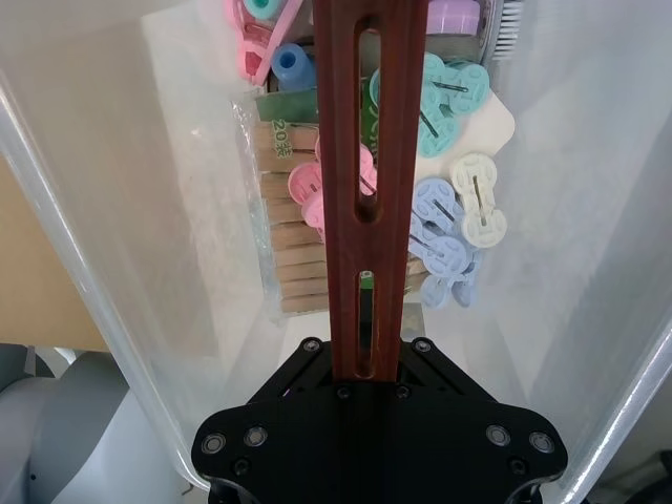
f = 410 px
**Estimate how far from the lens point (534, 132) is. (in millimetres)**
242 mm

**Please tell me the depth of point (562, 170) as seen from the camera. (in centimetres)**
25.7 cm

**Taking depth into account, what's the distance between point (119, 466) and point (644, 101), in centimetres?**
61.5 cm

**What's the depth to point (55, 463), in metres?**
0.452 m

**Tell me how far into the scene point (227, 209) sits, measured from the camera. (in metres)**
0.288 m

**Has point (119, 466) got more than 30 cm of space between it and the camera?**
yes

